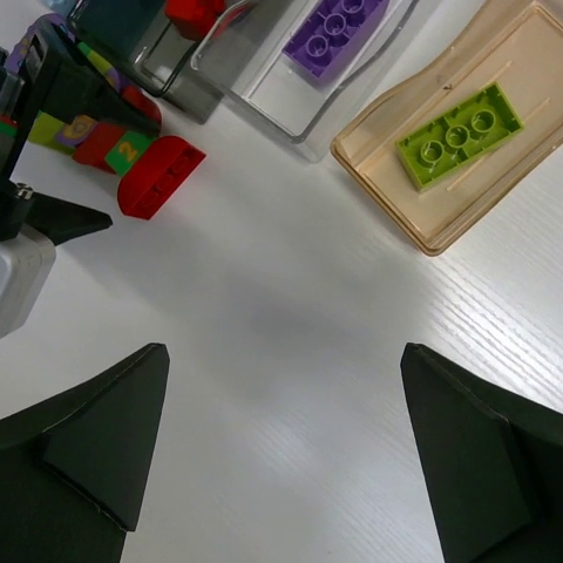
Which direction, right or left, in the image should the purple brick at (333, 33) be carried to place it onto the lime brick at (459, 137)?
Right.
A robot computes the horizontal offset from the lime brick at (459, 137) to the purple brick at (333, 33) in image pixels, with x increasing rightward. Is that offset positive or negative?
Negative.
